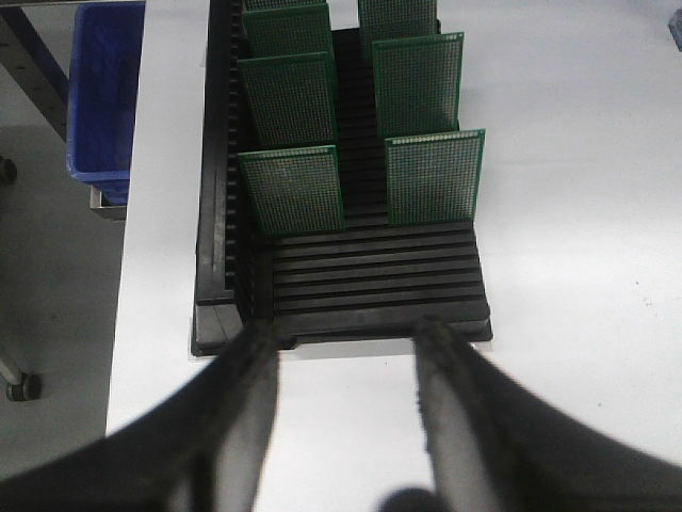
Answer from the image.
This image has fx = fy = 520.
What's the depth of pixel x=48, y=203 in this frame? In centimeters, please. Answer in a sentence. The distance between the lens and pixel x=48, y=203 is 126.4 cm.
What's the depth of pixel x=144, y=248 in this frame? In centimeters, please. Answer in a sentence. The distance between the lens and pixel x=144, y=248 is 38.4 cm.
What's the depth of pixel x=416, y=290 in this frame? In centimeters, please. Answer in a sentence. The distance between the lens and pixel x=416, y=290 is 34.6 cm.
What's the depth of pixel x=263, y=402 in this frame? In centimeters, please. Answer in a sentence. The distance between the lens and pixel x=263, y=402 is 10.3 cm.
What's the depth of pixel x=441, y=116 in this frame? In centimeters, please. Answer in a sentence. The distance between the lens and pixel x=441, y=116 is 38.4 cm.
What's the depth of pixel x=526, y=232 in this frame? In centimeters, please. Answer in a sentence. The distance between the lens and pixel x=526, y=232 is 39.7 cm.
How far is pixel x=323, y=17 from me, looking through this camera? In centimeters, please. Answer in a sentence. In this image, the depth of pixel x=323, y=17 is roughly 36.3 cm.
Determine the distance from pixel x=416, y=290 to pixel x=144, y=248. In centimeters, please. Answer in a sentence. Measured point to point, pixel x=416, y=290 and pixel x=144, y=248 are 19.9 cm apart.
